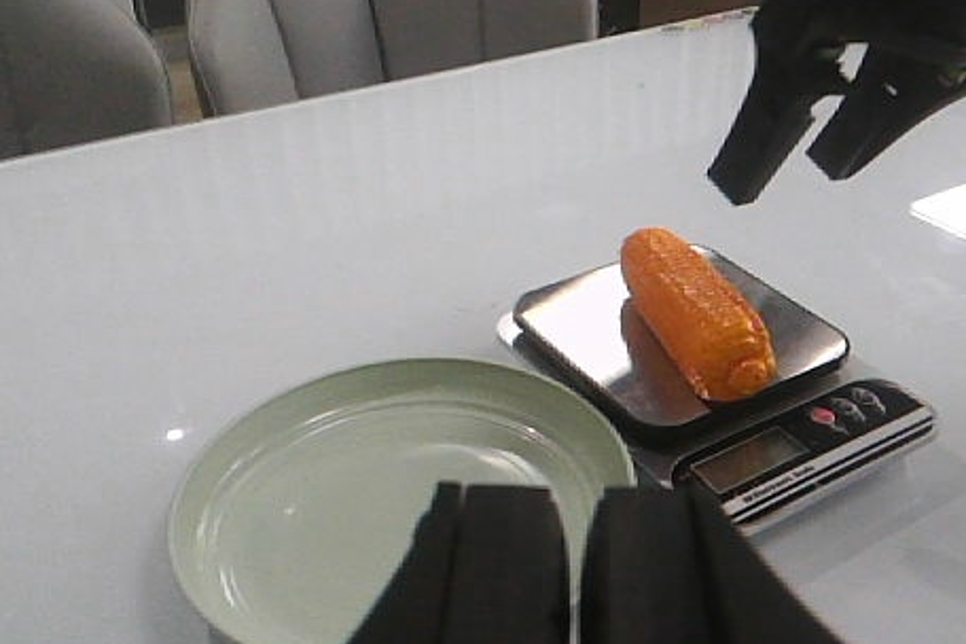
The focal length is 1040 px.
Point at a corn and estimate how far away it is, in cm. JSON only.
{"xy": [700, 318], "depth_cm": 48.3}
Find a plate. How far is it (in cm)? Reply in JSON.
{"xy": [295, 511], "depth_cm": 46.6}
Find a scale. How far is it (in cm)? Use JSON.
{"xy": [780, 448], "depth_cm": 48.3}
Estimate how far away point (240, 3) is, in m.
1.115
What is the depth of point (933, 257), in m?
0.689
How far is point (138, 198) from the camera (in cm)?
76.4
